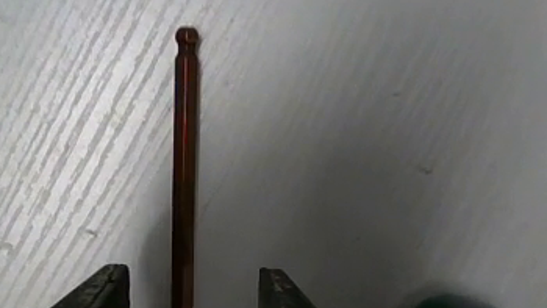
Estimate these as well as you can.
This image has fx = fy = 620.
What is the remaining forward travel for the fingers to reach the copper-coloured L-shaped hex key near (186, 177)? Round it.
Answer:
about 3 cm
